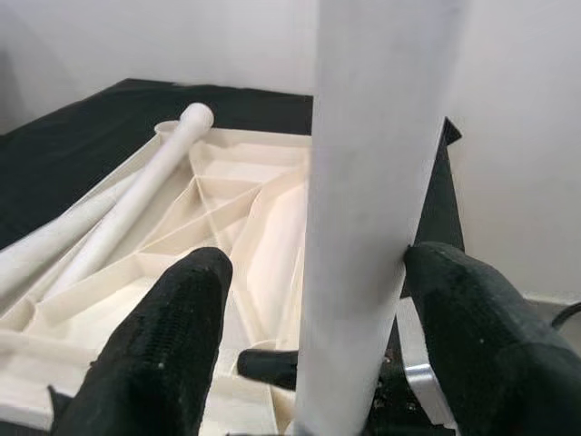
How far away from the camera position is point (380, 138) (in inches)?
3.11

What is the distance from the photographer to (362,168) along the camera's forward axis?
82mm

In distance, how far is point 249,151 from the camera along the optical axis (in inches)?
20.27

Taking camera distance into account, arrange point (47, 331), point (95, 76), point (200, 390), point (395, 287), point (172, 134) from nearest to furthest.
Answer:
1. point (200, 390)
2. point (395, 287)
3. point (47, 331)
4. point (172, 134)
5. point (95, 76)

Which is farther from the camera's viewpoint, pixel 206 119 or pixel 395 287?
pixel 206 119

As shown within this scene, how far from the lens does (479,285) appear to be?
7.0cm

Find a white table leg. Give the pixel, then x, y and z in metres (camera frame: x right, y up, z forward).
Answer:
(372, 208), at (0.019, 0.002, 0.087)

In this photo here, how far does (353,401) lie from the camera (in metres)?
0.122

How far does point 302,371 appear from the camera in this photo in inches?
4.97

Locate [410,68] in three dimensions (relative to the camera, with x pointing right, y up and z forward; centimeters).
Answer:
(2.3, 2.9, 7.2)

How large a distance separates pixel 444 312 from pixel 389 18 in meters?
0.059

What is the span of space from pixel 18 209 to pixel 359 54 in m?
0.502

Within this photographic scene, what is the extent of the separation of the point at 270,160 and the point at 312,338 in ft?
1.349

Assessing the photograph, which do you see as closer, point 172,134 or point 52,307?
point 52,307

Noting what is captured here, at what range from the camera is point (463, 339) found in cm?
6.9

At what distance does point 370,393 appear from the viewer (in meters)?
0.126

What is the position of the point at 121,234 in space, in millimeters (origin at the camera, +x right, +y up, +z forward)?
(-173, -17, 368)
